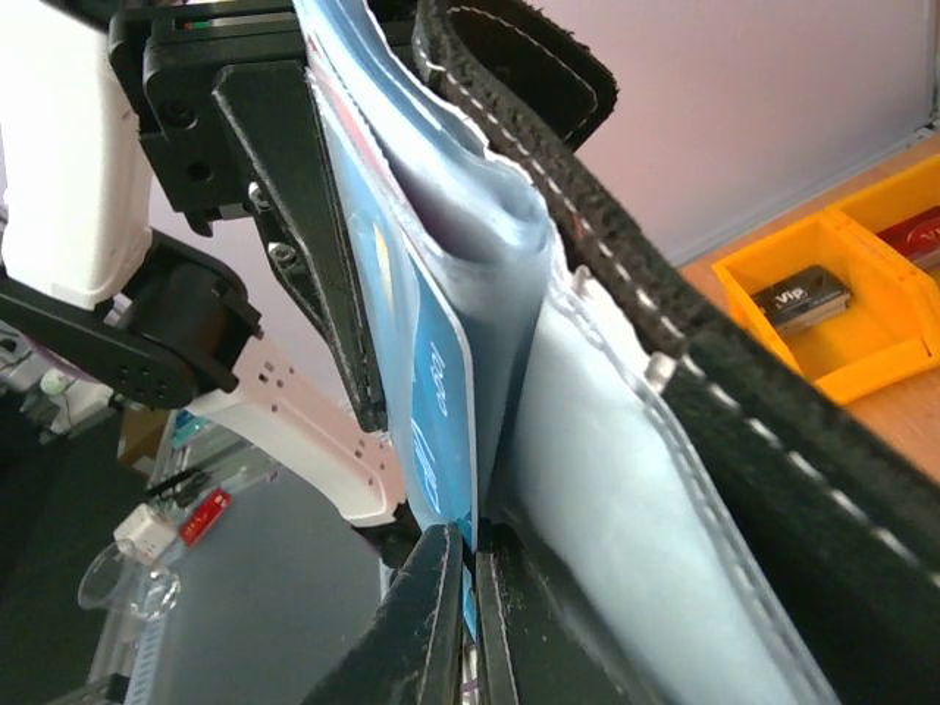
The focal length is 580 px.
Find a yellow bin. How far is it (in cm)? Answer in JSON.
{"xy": [837, 316], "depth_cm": 57.7}
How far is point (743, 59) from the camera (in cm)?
64.9
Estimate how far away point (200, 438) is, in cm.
102.3
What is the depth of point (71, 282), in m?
0.31
